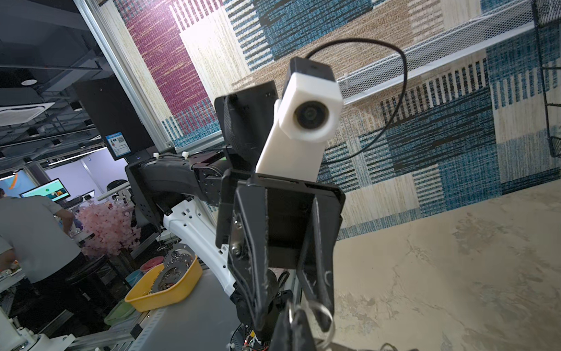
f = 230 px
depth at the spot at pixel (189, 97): 0.691 meters
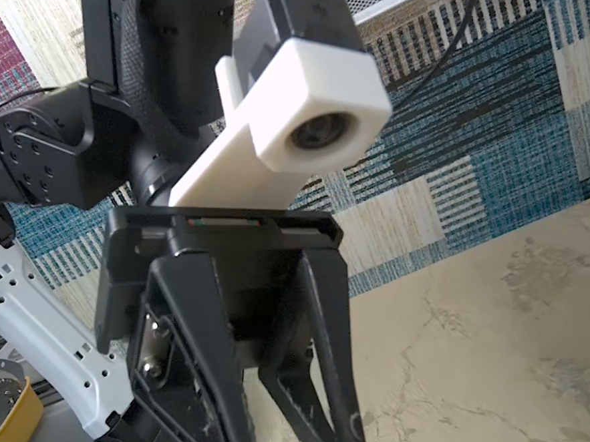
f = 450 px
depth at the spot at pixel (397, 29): 0.634 meters
